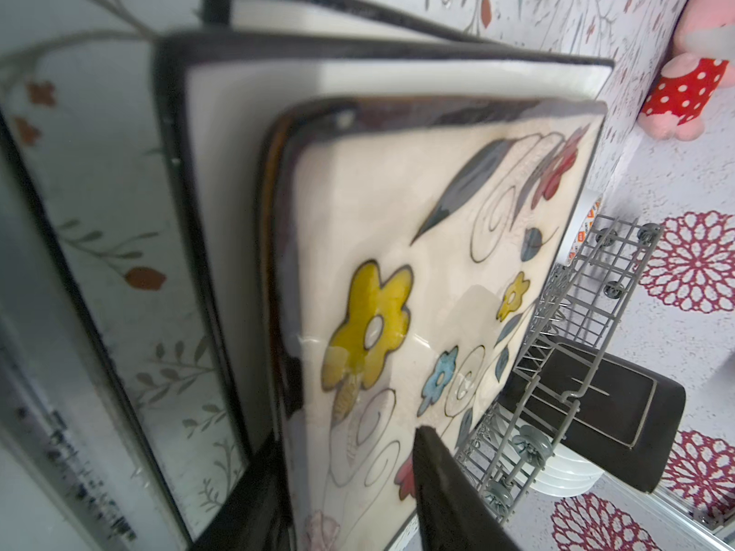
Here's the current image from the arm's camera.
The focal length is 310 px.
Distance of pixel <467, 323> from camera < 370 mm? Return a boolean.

True

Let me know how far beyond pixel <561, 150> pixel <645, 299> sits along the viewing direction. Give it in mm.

Approx. 479 mm.

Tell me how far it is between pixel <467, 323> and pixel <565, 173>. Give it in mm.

Approx. 91 mm.

